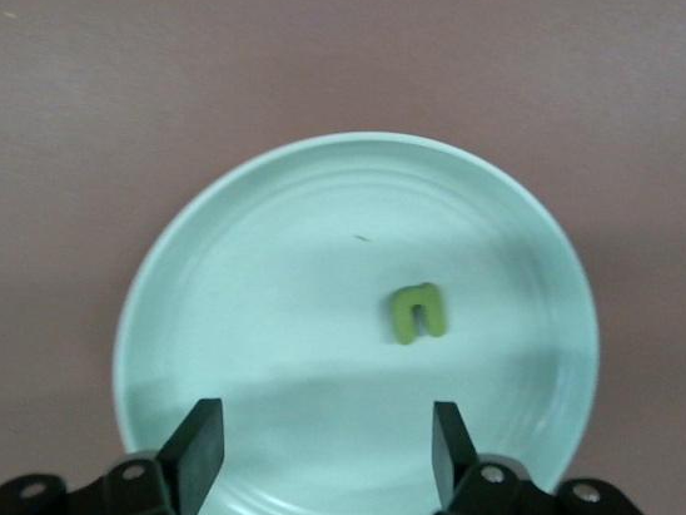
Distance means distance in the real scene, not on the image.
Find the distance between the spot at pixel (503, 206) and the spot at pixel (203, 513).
18.2 centimetres
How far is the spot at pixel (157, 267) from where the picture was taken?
18.5 centimetres
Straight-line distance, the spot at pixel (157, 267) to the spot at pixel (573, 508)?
15.3 centimetres
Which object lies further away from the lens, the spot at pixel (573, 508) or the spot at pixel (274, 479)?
the spot at pixel (274, 479)
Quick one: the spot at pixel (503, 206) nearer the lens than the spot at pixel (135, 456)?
no
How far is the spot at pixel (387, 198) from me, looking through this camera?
20.4 centimetres
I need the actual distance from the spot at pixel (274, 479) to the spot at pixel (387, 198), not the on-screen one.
13.7 centimetres
